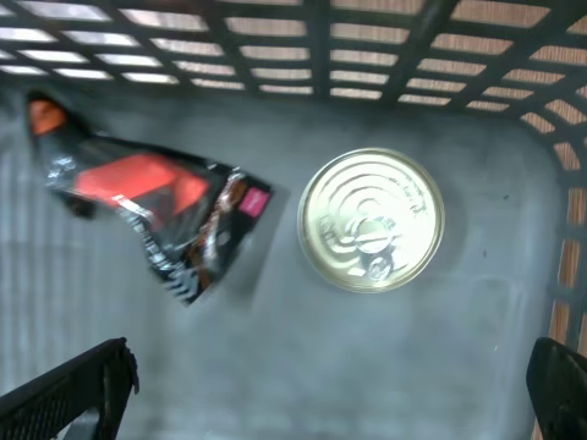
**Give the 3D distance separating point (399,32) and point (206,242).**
roughly 15.3 centimetres

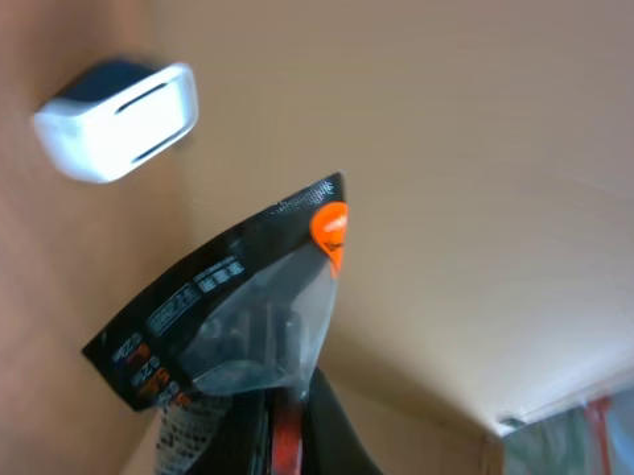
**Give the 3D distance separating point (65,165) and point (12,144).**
roughly 6.7 centimetres

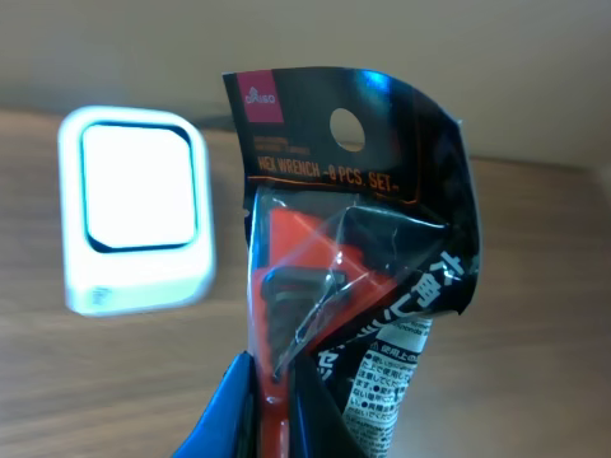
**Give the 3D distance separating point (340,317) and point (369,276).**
roughly 1.2 centimetres

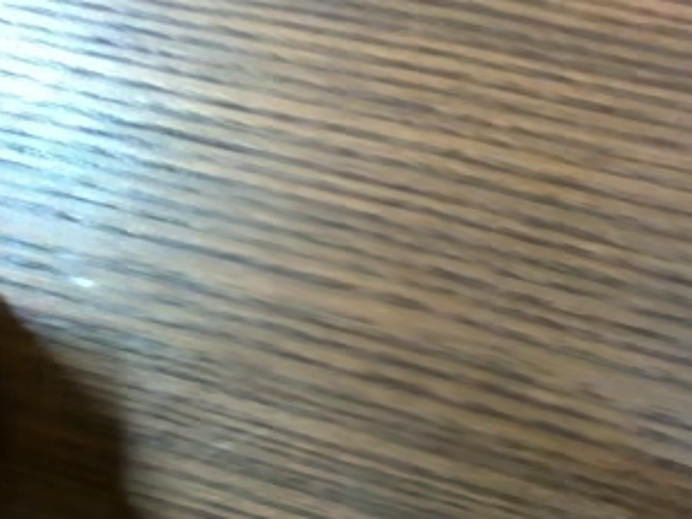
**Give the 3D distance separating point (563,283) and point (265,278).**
roughly 4.3 centimetres

